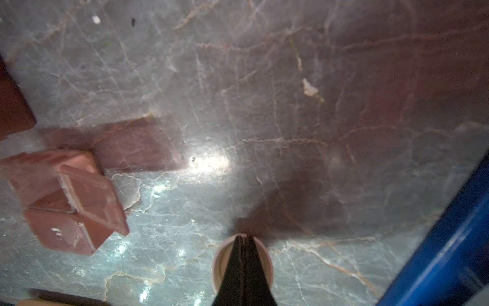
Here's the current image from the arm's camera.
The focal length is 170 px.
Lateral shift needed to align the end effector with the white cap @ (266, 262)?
Right by 1.6 centimetres

